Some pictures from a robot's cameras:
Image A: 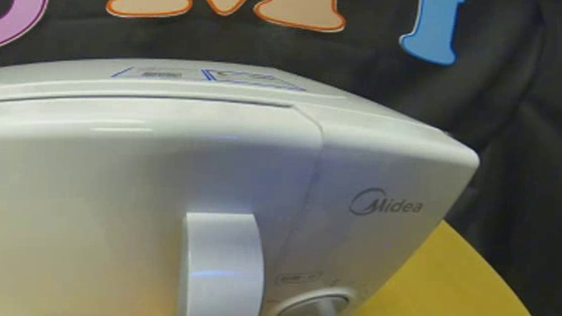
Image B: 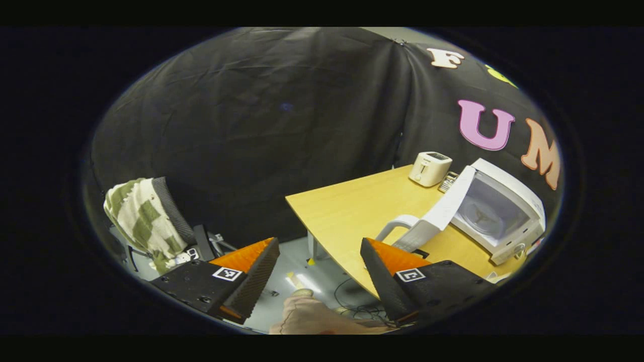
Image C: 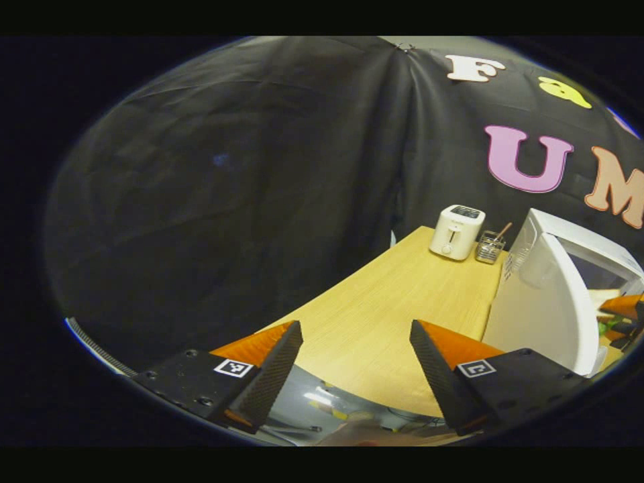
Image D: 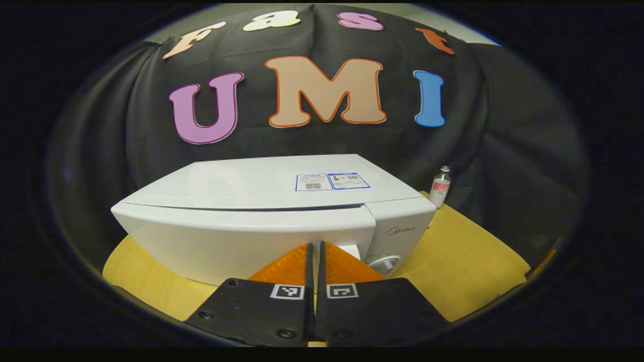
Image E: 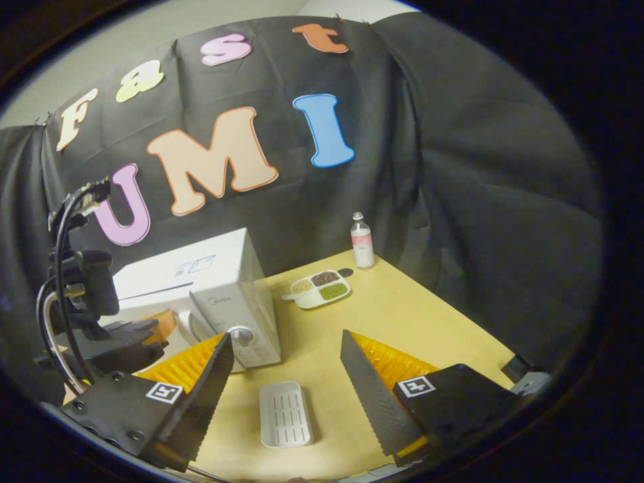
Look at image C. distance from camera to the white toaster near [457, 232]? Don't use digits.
Forty-nine centimetres
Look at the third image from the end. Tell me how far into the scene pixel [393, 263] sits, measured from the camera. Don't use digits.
Fifty-four centimetres
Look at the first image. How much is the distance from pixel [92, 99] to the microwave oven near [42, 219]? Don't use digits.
Five centimetres
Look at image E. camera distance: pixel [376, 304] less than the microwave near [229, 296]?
No
